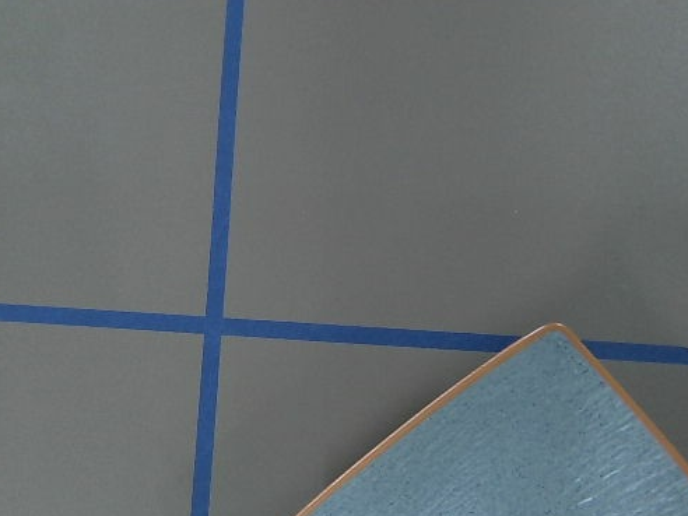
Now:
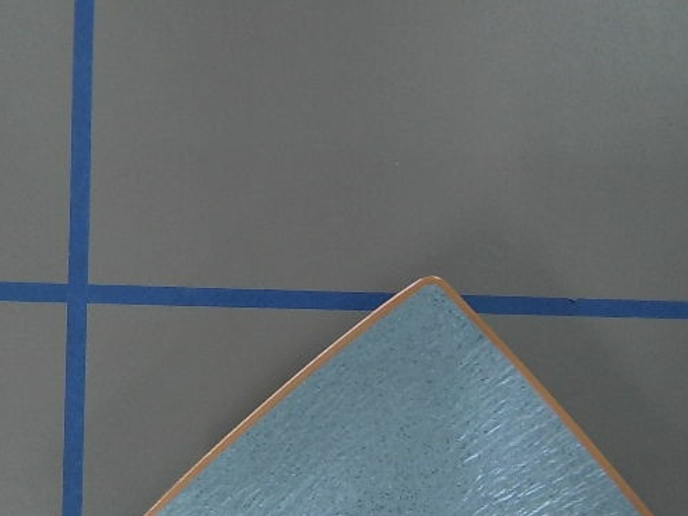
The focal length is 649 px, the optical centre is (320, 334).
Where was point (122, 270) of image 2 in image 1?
[253, 306]
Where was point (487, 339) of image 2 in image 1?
[608, 385]
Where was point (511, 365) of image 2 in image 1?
[631, 412]
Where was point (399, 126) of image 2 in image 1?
[518, 177]
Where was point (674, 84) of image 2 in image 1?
out of view
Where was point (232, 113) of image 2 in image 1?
[360, 164]
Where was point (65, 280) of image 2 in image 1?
[202, 313]
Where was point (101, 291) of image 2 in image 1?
[234, 324]
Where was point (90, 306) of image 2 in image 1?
[224, 338]
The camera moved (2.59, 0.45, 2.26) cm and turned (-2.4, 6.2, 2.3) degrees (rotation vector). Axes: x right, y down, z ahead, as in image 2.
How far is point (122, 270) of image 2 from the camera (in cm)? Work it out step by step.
In image 1: (253, 306)
Lens distortion: small
With the camera's turn undone = (253, 306) rotated by (2.4, -6.2, -2.3) degrees = (179, 282)
Disparity in x = 179 - 122 = 57 px
Pixels from centre = 179 - 320 = -141 px
Depth = (focal length * move right - pixels from centre * move ahead) / disparity = (649 * 2.59 - (-141) * 2.26) / 57 = (1680.91 - (-318.66)) / 57 = 1999.57 / 57 = 35.1 cm
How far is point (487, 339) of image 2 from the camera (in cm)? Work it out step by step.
In image 1: (608, 385)
Lens distortion: small
With the camera's turn undone = (608, 385) rotated by (2.4, -6.2, -2.3) degrees = (528, 346)
Disparity in x = 528 - 487 = 41 px
Pixels from centre = 528 - 320 = 208 px
Depth = (focal length * move right - pixels from centre * move ahead) / disparity = (649 * 2.59 - 208 * 2.26) / 41 = (1680.91 - 470.08) / 41 = 1210.83 / 41 = 29.5 cm
